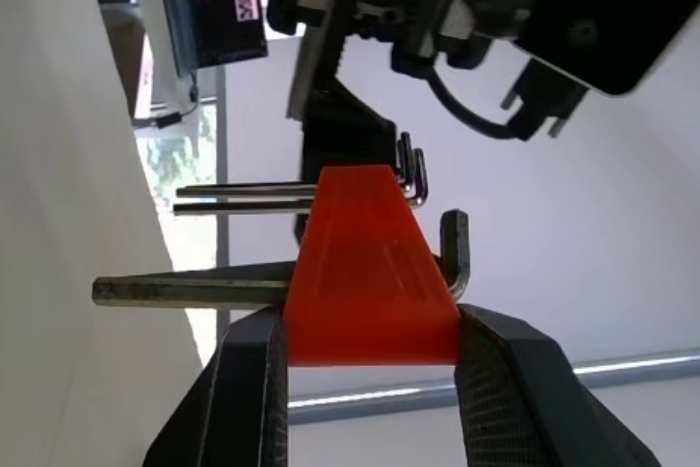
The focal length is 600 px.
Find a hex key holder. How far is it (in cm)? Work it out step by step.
Pixel: (372, 271)
Endpoints: (297, 265), (439, 265)
Apparent size = 439 - 297 = 142 px
Real size ~ 2.5 cm
Distance = focal length * real size / apparent size = 600 * 2.5 / 142 = 10.6 cm
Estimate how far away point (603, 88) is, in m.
0.16
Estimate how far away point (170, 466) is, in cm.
6.5
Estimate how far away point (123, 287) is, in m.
0.12
